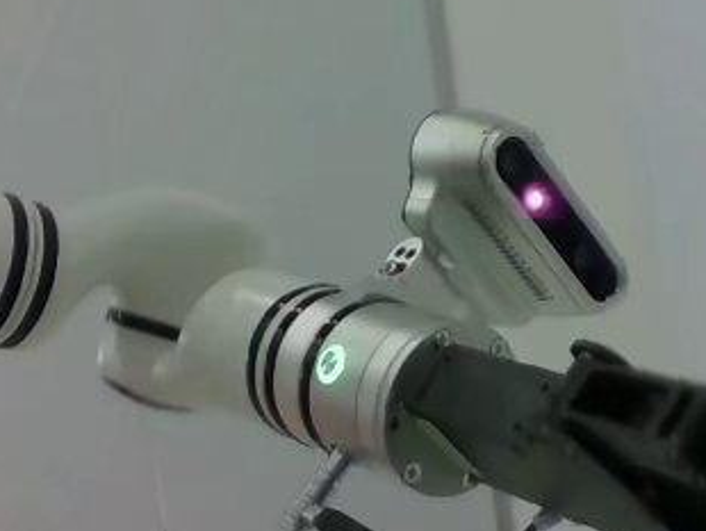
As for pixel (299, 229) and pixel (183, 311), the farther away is pixel (299, 229).
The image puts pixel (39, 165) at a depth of 154 cm.
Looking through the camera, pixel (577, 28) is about 119 cm away.
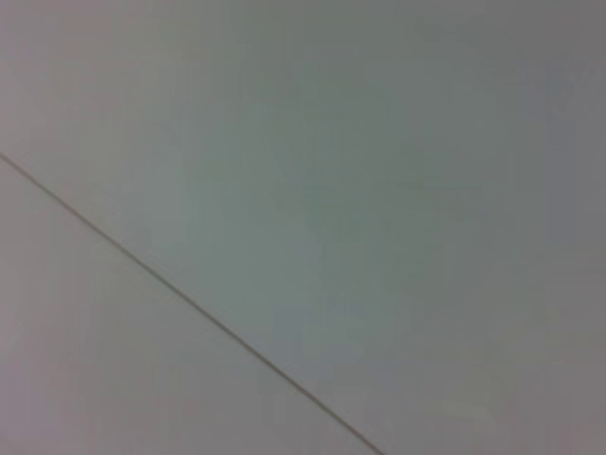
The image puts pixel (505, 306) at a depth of 43 cm.
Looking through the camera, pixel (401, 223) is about 43 cm away.
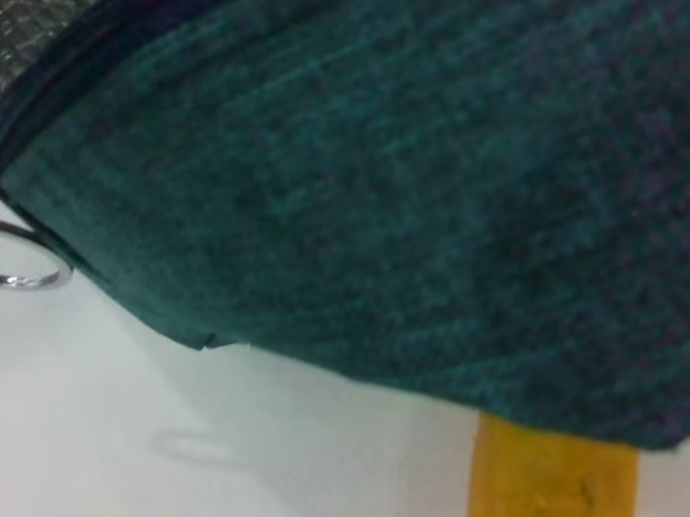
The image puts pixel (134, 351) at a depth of 22 cm.
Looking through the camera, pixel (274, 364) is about 21 cm away.
